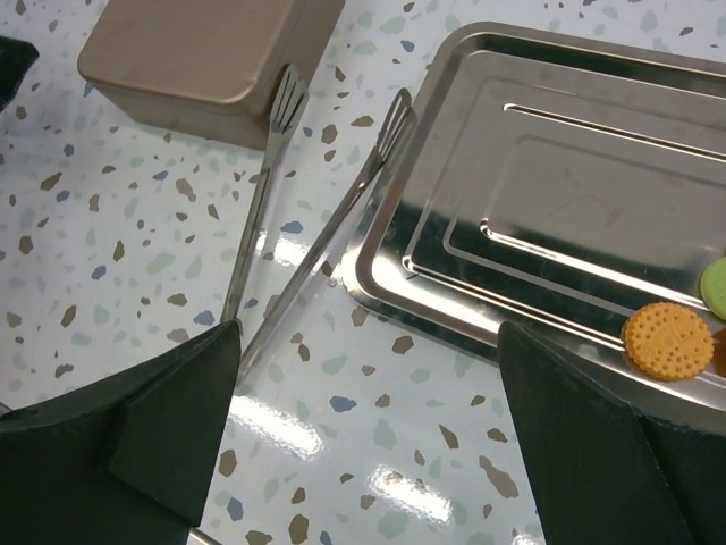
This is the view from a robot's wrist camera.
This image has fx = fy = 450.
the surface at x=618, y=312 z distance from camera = 29cm
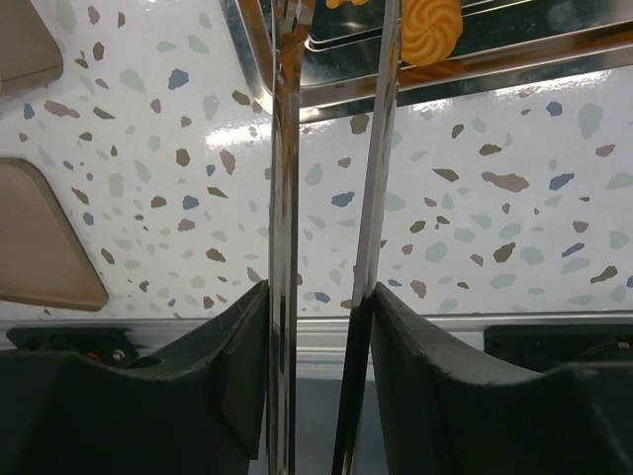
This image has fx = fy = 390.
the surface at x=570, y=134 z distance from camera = 24cm
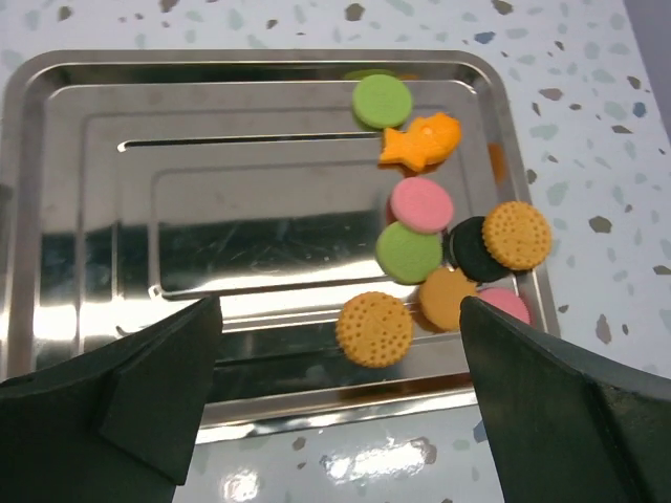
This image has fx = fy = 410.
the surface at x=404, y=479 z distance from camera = 25cm
